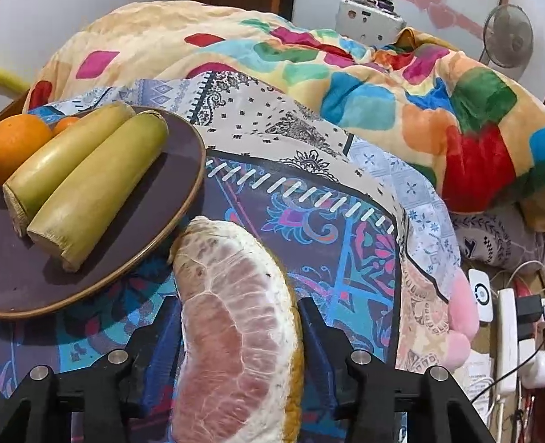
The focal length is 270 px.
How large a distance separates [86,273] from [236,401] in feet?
0.277

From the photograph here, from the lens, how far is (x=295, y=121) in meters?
0.272

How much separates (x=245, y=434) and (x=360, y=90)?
1.540ft

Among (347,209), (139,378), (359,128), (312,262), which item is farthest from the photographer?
(359,128)

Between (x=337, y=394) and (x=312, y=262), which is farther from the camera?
(x=312, y=262)

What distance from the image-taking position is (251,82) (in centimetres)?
32.5

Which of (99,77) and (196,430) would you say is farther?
(99,77)

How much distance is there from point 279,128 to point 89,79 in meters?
0.409

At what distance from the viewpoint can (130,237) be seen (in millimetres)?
118

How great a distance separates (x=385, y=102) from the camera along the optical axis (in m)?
0.392

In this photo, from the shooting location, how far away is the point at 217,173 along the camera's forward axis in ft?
0.574

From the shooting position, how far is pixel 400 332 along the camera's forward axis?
0.408 ft

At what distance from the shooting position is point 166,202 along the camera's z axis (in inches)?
5.21

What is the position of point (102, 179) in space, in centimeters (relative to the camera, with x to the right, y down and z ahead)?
(-8.1, -2.2, 11.4)

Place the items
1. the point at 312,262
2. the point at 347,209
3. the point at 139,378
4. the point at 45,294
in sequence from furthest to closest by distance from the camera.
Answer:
the point at 347,209 → the point at 312,262 → the point at 45,294 → the point at 139,378

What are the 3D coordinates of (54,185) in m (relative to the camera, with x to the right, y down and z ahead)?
(-0.123, -0.023, 0.120)

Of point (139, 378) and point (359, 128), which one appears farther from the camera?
point (359, 128)

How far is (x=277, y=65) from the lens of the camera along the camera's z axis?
0.430 metres

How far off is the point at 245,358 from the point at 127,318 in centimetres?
6.1

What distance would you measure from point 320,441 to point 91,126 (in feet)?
0.693

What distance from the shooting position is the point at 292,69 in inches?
16.53

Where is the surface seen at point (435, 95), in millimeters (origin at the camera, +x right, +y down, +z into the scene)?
(341, -257, 448)

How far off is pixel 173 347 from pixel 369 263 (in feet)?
0.357
